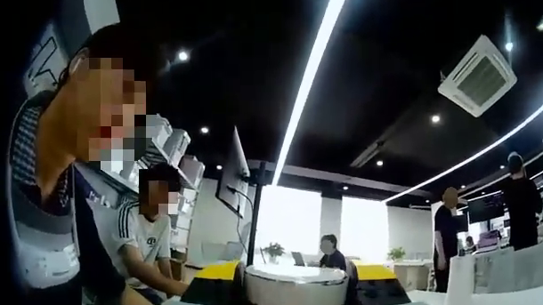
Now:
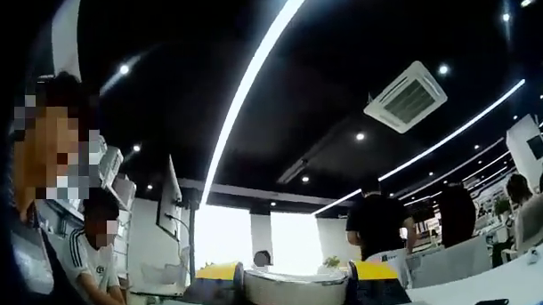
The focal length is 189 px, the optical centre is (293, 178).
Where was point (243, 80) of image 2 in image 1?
[311, 56]
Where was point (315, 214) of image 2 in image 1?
[386, 202]
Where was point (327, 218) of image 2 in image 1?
[398, 207]
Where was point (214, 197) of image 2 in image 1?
[286, 179]
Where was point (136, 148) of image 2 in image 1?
[204, 130]
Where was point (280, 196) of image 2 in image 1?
[353, 180]
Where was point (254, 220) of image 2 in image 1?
[324, 204]
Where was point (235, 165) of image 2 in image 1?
[308, 147]
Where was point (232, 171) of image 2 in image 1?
[305, 153]
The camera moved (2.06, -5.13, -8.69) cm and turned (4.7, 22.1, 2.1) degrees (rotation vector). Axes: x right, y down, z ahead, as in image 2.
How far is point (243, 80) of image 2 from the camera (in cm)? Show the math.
In image 1: (311, 56)
Lens distortion: too large to triangulate
Depth by eye: about 157.7 cm
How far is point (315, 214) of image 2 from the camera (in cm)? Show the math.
In image 1: (386, 202)
Lens distortion: too large to triangulate
Depth by eye: about 570.8 cm
